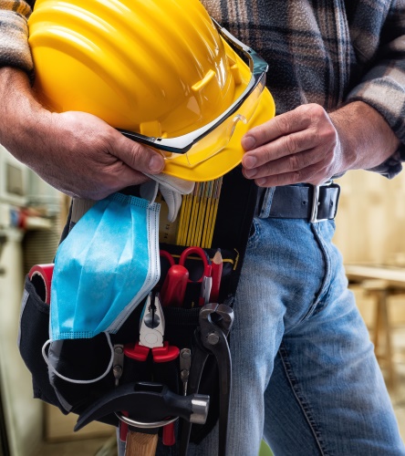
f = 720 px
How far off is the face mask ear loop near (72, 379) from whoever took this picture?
0.821 m
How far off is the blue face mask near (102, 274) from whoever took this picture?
0.769 m
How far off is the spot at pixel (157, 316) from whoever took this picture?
0.822 m
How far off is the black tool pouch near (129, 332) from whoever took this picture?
0.840 m
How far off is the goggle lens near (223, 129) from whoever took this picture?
0.843 m
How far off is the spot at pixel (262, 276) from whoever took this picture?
0.904 m
